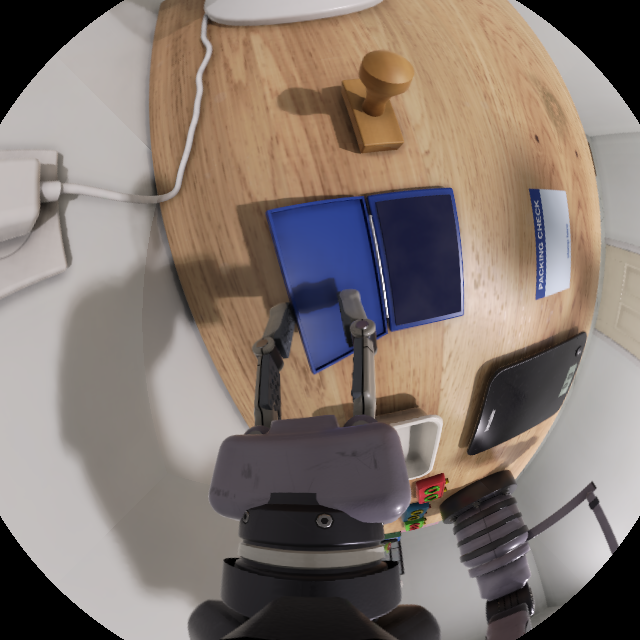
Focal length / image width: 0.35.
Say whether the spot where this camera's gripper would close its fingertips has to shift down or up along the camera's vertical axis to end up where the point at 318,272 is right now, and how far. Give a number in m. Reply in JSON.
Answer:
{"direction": "up", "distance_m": 0.031}

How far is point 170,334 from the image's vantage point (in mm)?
166

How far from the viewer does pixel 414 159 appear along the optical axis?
13.4cm

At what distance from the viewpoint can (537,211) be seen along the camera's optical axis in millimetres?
133

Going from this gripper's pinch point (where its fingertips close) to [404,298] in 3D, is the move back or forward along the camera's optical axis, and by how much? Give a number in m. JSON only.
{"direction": "forward", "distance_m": 0.038}

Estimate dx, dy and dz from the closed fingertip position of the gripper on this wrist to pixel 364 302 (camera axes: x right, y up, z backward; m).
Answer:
(0.036, 0.014, -0.036)

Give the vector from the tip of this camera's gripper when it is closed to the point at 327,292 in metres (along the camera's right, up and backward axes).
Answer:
(0.008, 0.019, -0.019)

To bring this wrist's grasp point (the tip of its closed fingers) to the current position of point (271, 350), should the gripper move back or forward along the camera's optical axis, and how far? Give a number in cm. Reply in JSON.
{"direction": "back", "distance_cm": 2.3}

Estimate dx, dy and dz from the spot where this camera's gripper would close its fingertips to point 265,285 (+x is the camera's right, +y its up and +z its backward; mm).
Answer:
(-42, 29, -51)

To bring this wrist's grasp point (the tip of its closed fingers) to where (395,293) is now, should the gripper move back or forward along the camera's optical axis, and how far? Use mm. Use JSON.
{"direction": "forward", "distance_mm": 37}

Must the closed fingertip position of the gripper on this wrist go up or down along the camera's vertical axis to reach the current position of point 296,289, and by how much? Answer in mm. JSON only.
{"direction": "up", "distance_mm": 19}

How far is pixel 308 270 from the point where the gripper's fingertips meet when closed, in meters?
0.03

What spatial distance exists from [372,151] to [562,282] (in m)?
0.27

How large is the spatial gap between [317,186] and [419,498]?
495mm

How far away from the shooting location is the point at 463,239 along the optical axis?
15.6 cm

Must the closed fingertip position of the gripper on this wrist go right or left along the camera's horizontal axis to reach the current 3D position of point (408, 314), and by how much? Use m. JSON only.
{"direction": "right", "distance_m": 0.074}

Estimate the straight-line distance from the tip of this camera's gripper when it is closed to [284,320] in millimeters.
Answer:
18

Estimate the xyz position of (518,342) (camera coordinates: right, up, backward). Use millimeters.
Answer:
(229, -26, -189)

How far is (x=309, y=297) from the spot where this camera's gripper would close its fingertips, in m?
0.02

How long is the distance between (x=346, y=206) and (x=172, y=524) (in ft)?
0.88
